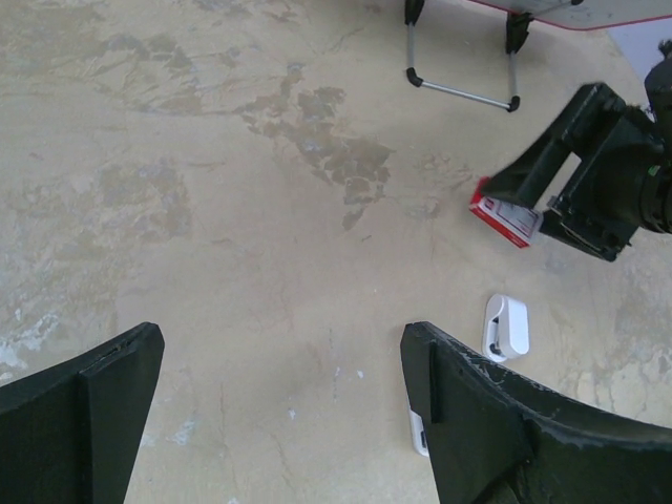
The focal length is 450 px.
nearer of point (76, 458) and point (319, 384): point (76, 458)
more distant of point (317, 82) / point (397, 422): point (317, 82)
depth at point (8, 192) (m): 0.357
